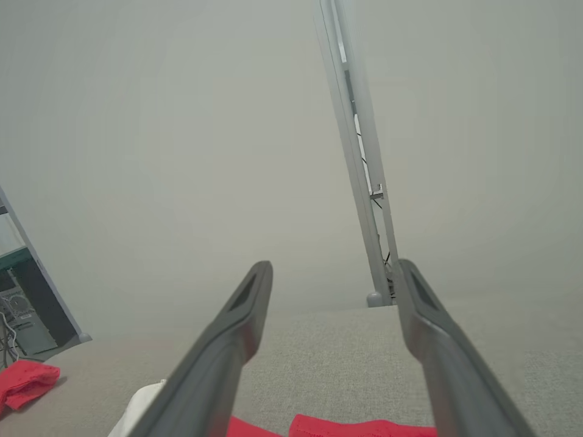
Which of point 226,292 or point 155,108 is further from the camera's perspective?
point 226,292

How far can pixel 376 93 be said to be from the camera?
0.59 metres

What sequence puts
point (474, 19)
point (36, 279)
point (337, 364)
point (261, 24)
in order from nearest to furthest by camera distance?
point (337, 364) < point (474, 19) < point (261, 24) < point (36, 279)

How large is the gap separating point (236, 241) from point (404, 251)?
40.9 centimetres

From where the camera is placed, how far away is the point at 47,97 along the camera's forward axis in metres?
0.79

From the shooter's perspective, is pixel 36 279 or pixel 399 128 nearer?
pixel 399 128

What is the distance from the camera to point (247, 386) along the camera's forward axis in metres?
0.33

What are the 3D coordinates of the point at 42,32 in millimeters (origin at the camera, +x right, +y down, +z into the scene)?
(-554, -415, 743)

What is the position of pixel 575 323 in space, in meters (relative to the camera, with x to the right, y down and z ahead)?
(0.302, 0.111, 0.272)

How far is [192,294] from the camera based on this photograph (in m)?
0.85

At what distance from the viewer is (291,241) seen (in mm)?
728

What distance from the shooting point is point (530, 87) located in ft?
1.65

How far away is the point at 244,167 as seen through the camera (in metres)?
0.71

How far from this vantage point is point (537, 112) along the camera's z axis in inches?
19.96

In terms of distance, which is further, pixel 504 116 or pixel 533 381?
pixel 504 116

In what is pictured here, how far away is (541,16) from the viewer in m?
0.47

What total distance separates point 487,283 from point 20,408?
848mm

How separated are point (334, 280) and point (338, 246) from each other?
92mm

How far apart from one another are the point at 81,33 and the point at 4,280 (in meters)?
1.21

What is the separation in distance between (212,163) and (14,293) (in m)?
1.29

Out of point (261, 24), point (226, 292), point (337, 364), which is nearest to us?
point (337, 364)

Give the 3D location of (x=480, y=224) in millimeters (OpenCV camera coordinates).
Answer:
(397, 10, 589)

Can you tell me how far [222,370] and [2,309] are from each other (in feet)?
6.13
